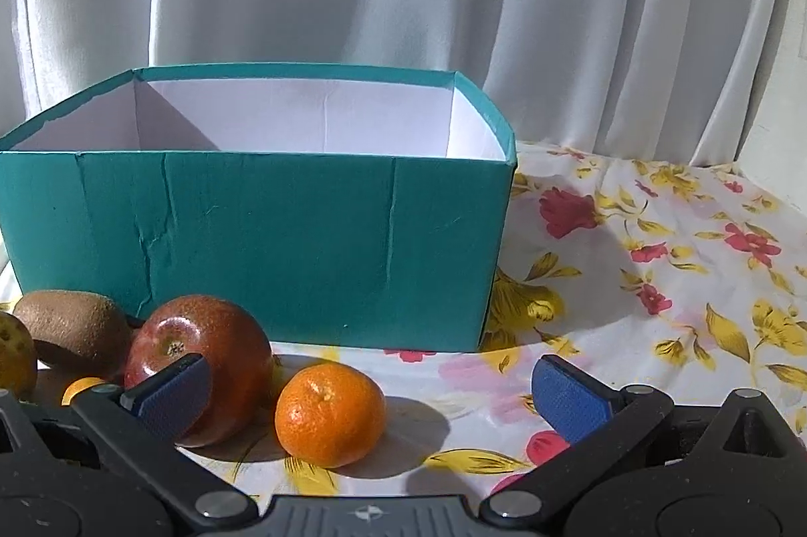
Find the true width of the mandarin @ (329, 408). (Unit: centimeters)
4.4

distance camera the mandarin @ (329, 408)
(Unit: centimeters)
18.8

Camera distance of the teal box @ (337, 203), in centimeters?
21.8

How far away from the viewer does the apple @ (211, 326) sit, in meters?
0.193

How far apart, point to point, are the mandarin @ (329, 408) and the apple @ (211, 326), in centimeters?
5.7

